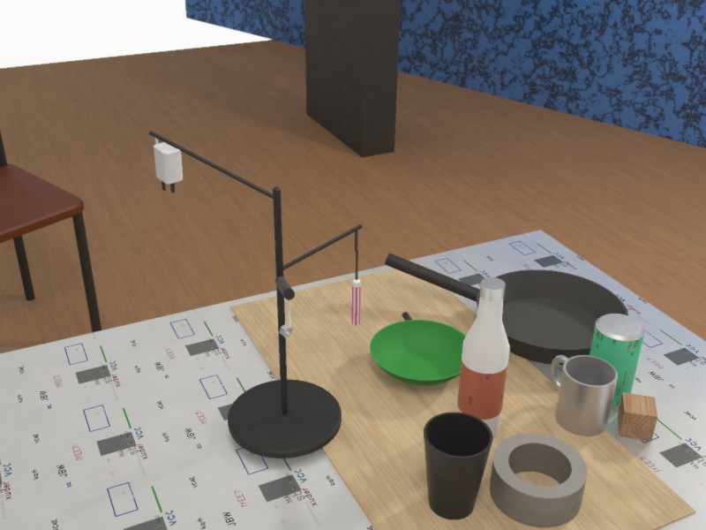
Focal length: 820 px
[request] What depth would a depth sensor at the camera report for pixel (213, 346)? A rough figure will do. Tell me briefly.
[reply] Pixel (213, 346) sits about 1299 mm away.
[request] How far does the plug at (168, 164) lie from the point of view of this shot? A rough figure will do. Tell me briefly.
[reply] It's 989 mm away.
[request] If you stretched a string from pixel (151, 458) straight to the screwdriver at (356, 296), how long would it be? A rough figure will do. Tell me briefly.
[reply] It's about 344 mm.
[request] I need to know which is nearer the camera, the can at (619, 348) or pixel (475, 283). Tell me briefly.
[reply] Pretty sure it's the can at (619, 348).
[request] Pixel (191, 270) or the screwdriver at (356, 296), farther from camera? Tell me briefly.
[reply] Pixel (191, 270) is the more distant one.
